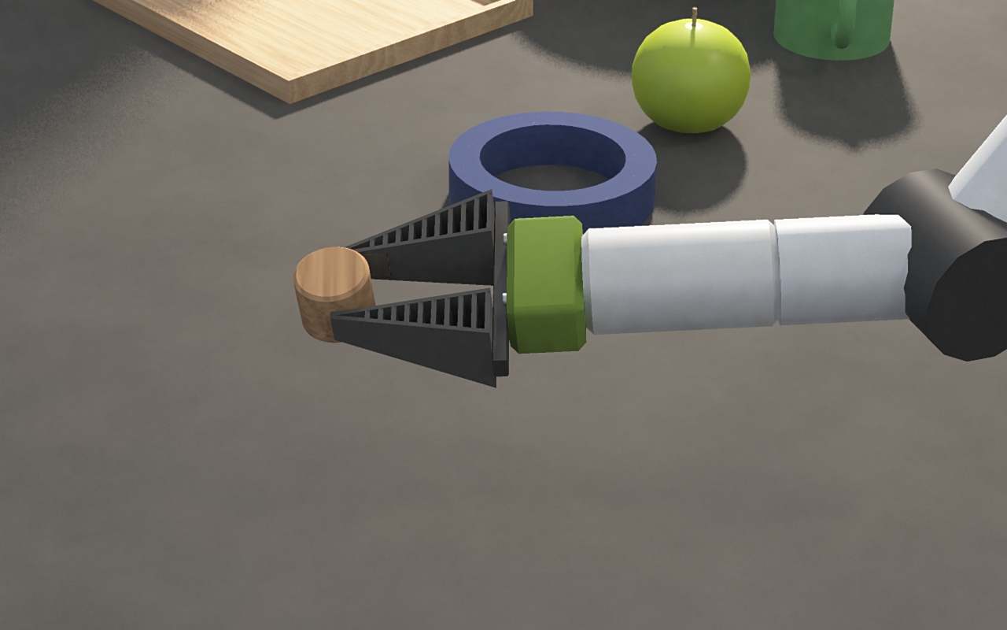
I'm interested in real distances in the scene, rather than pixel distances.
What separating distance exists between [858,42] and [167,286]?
46.2 centimetres

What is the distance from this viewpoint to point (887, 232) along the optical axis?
89.7 cm

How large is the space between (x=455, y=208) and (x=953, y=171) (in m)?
0.382

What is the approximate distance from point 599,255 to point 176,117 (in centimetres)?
43.0

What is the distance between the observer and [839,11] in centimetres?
128.4

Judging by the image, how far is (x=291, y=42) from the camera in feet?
4.405

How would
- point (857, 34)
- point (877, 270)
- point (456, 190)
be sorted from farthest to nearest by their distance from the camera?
point (857, 34) > point (456, 190) > point (877, 270)

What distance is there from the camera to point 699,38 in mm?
1218

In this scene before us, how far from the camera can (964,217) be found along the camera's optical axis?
888mm

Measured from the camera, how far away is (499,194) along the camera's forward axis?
1.135 m

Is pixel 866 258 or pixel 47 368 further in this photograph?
pixel 47 368

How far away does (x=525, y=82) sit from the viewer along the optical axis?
130.6 centimetres

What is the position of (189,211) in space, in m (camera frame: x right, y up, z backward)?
(-0.162, 0.053, -1.167)

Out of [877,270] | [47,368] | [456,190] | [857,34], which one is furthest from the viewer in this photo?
[857,34]

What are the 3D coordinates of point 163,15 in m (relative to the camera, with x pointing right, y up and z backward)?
(-0.203, 0.178, -1.347)

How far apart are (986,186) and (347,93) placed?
49.0cm

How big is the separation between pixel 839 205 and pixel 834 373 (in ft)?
0.542

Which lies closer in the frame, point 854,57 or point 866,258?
point 866,258

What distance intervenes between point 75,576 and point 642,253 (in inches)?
10.25

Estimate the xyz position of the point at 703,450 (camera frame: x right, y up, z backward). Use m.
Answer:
(0.087, -0.059, -0.985)

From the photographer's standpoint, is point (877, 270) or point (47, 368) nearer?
point (877, 270)

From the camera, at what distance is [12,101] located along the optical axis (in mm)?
1277

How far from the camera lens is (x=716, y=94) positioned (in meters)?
1.216
